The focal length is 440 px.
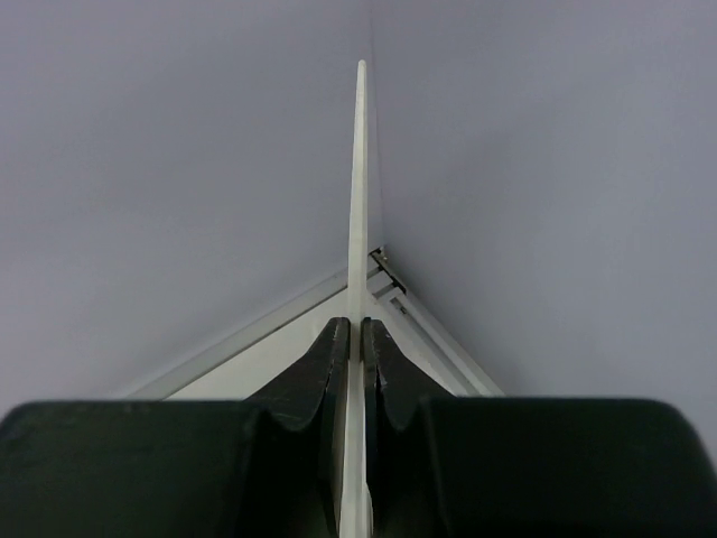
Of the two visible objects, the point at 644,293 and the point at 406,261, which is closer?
the point at 644,293

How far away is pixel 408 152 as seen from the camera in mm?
394

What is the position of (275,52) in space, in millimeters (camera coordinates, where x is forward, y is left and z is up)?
(312, 57, 153)

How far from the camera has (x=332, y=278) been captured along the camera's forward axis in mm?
540

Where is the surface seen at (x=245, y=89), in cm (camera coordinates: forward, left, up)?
(31.9, 7.9, 12.9)

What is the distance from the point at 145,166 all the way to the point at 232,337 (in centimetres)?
23.9

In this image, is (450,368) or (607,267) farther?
(450,368)

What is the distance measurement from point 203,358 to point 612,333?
1.294 ft

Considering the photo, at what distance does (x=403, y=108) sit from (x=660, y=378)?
267mm

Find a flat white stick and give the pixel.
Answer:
(361, 168)

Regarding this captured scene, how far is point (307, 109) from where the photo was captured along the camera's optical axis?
1.185 ft

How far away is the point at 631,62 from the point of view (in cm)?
19.3

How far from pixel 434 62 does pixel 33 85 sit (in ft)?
0.807

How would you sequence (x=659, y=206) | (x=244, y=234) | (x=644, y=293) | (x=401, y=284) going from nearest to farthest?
(x=659, y=206)
(x=644, y=293)
(x=244, y=234)
(x=401, y=284)

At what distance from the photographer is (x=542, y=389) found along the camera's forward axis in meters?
0.395

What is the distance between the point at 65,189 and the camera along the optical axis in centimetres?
29.3

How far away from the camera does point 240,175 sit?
367 mm

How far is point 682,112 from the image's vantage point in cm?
18.5
